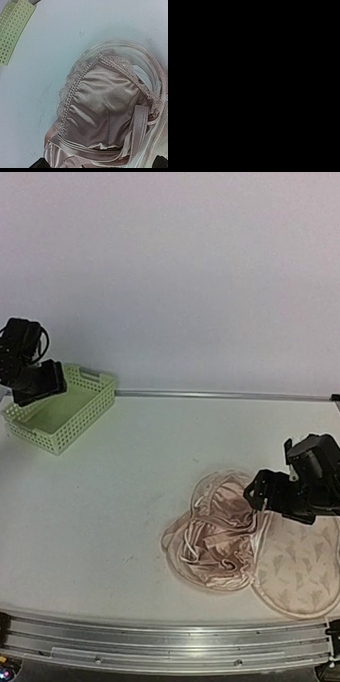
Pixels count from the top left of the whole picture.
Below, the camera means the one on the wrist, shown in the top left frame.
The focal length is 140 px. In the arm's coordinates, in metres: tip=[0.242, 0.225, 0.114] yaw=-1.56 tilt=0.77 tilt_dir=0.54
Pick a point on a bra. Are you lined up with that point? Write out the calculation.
Bra: at (100, 112)
Going straight down, the gripper lands at: (128, 148)
Offset right in the picture ≈ -0.046 m
Offset up in the picture ≈ 0.048 m
Picture right, in the arm's axes = (cos(yaw), sin(yaw)) = (cos(-1.56), sin(-1.56)) = (0.011, -1.000)
Picture up, in the arm's axes = (-sin(yaw), cos(yaw)) = (1.000, 0.011)
Move = offset right · picture right + offset up · picture up = -0.046 · (0.011, -1.000) + 0.048 · (1.000, 0.011) = (0.047, 0.047) m
Goal = tip + move = (0.242, 0.225) + (0.047, 0.047) = (0.289, 0.272) m
Length of the move = √(0.047² + 0.047²) = 0.066 m
Lined up (within 0.02 m)? 0.066 ≥ 0.02, so no
